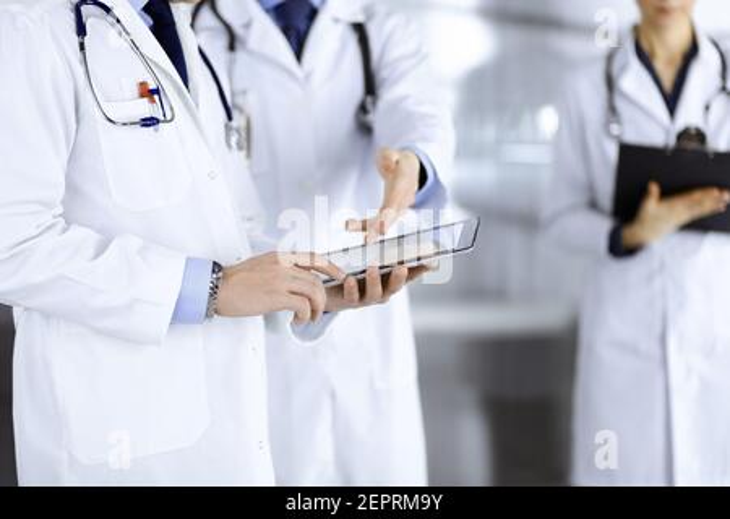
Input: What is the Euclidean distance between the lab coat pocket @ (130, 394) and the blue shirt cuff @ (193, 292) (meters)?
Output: approximately 0.17 meters
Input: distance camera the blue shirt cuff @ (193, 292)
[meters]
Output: approximately 1.81 meters
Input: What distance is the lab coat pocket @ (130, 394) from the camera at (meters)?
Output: approximately 1.86 meters
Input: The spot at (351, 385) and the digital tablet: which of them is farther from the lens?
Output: the spot at (351, 385)
